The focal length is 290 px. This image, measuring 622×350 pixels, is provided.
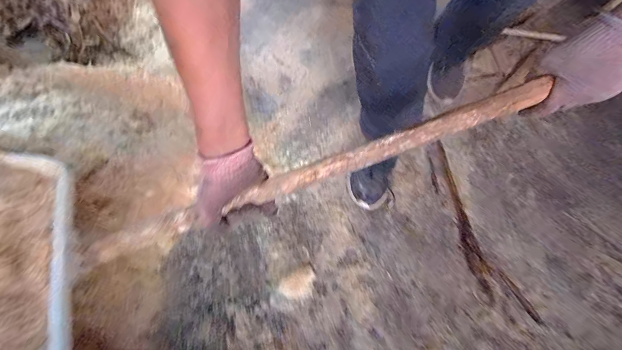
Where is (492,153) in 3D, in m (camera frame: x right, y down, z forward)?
(0.487, -0.056, 0.773)

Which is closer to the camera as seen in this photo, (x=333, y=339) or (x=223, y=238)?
(x=333, y=339)

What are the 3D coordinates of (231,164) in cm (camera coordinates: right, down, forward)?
(-10.2, -1.3, 36.7)

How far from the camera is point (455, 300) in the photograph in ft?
1.937

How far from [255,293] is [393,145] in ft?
1.392

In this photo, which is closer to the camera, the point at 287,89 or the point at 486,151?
the point at 486,151

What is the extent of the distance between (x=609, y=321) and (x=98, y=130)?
120.2cm

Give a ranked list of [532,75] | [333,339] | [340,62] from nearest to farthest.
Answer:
[532,75], [333,339], [340,62]

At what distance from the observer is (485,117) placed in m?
0.424

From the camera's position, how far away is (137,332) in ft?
1.851

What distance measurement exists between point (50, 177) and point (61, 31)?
29.01 inches

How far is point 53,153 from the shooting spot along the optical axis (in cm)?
60.1

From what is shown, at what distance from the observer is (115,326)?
56.3cm

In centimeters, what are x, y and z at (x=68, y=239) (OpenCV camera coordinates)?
(-34.9, 9.3, 41.5)

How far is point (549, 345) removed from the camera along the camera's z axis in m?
0.514

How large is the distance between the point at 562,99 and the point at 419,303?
432mm

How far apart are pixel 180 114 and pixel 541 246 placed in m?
0.983

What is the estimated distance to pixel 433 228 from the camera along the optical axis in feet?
2.194

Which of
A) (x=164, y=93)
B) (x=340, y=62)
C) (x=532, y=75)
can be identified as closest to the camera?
(x=532, y=75)

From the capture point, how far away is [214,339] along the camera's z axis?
22.06 inches

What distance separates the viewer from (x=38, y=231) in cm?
41.7

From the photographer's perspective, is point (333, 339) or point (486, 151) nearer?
point (333, 339)

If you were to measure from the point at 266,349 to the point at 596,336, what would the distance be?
2.098 ft
